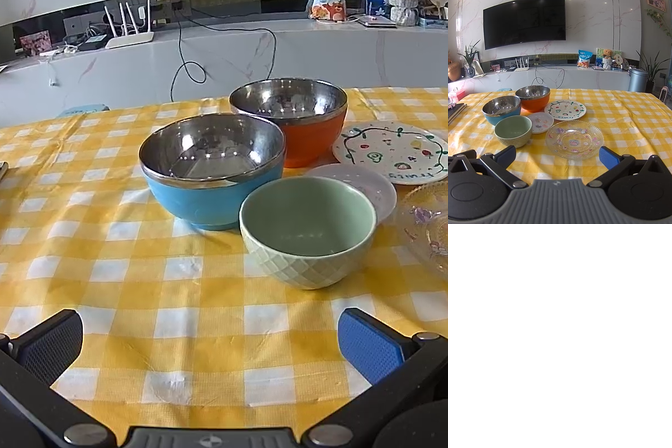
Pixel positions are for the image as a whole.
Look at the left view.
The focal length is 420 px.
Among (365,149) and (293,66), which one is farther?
(293,66)

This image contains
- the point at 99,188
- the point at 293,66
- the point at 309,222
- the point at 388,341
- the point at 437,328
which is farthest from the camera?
the point at 293,66

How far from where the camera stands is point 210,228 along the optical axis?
1.247 ft

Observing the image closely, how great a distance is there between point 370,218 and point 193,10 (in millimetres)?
1751

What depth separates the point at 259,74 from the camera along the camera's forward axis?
1643 millimetres

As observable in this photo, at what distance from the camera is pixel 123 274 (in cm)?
34.7

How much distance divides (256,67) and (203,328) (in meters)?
1.52

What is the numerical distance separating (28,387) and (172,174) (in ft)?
1.06

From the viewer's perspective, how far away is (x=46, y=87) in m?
1.65

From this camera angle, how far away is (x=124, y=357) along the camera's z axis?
0.911 feet

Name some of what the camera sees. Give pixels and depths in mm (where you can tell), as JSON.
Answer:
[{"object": "table", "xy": [107, 288], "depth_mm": 333}, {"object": "green bowl", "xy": [308, 232], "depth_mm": 341}, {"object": "blue bowl", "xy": [213, 176]}]

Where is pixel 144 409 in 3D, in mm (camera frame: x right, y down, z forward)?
(-49, 117, 243)

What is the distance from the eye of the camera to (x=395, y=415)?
6.9cm

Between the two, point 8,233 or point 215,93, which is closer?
point 8,233

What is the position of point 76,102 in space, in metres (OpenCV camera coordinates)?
(-0.641, -0.530, 1.694)

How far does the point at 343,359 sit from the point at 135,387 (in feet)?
0.45

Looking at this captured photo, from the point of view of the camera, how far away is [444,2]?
1.55 metres

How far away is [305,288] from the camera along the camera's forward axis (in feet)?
0.98
